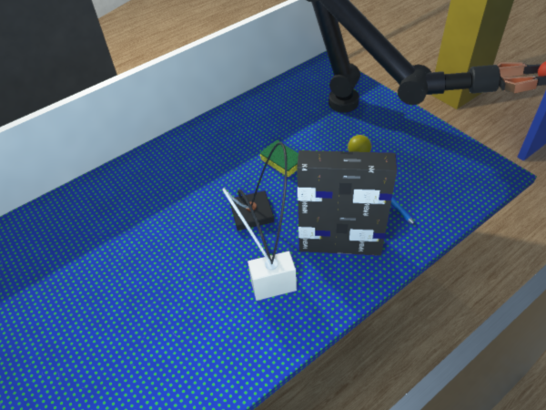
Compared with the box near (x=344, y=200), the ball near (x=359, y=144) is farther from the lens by 1.0 ft.
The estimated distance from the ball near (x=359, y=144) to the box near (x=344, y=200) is 1.2 ft.
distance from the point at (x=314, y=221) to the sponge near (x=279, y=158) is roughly 1.1 ft
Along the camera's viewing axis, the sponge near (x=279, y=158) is 4.6 ft out.
